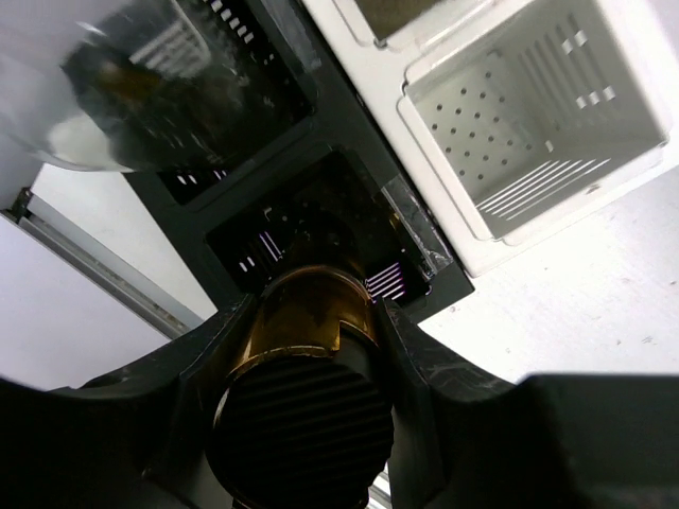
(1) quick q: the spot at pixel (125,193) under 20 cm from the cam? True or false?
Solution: False.
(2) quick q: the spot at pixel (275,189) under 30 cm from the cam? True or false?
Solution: True.
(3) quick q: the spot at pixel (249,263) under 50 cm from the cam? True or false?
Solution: True.
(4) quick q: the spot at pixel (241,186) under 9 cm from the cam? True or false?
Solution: False.
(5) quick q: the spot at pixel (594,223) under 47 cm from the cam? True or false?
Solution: True.
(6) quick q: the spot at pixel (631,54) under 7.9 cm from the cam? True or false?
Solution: False.
